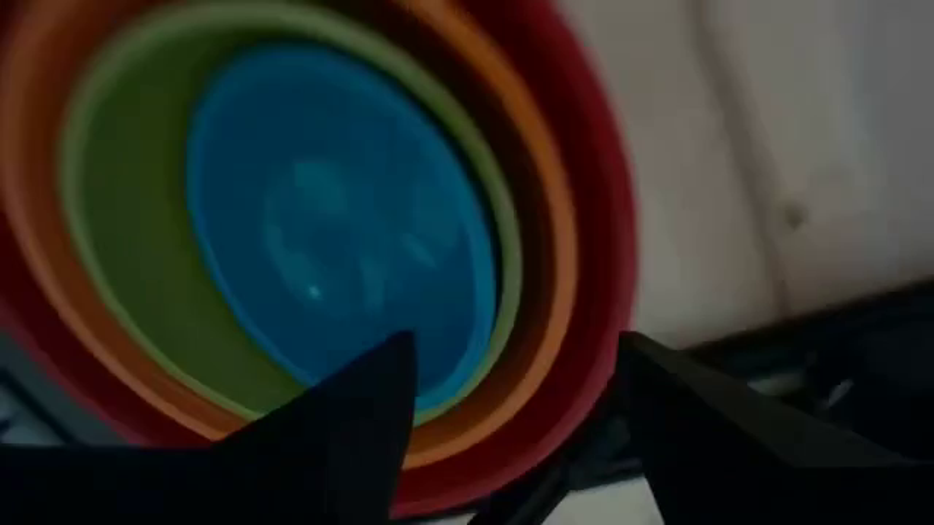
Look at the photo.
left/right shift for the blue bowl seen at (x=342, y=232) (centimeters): left 7.1
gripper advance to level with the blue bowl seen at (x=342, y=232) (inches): 4.6
